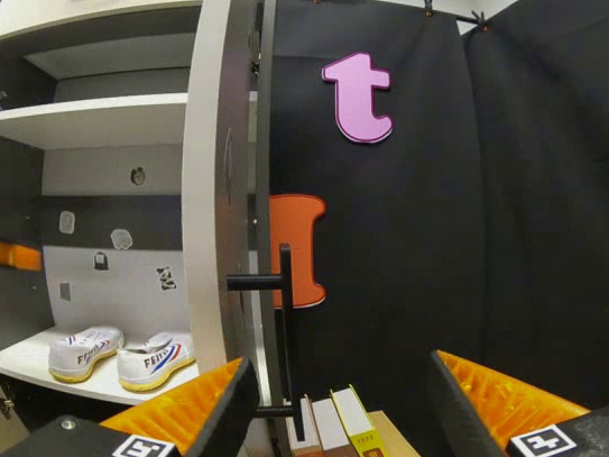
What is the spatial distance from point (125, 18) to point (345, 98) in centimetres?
58.0

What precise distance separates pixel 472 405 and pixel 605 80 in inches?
33.47

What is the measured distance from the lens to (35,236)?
60.3cm

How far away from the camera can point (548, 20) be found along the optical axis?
2.054 ft

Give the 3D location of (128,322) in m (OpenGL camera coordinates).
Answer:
(-0.374, -0.233, -0.673)

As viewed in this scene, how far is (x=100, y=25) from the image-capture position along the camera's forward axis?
0.40 m

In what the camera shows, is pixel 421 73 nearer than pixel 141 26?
No

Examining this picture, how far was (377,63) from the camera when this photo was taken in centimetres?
85.2

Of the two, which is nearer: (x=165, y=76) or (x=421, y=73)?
(x=165, y=76)

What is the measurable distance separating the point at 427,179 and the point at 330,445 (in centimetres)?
72.3

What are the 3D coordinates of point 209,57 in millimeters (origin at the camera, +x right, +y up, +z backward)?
(-46, 88, -145)

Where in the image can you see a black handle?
(287,311)

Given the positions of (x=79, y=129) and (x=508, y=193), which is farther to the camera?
(x=508, y=193)

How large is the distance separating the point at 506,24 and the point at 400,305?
97.6 centimetres

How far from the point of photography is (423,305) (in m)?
0.86

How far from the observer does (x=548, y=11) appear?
0.62 meters

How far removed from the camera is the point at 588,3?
0.49m

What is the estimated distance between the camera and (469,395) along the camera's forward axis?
0.11 m
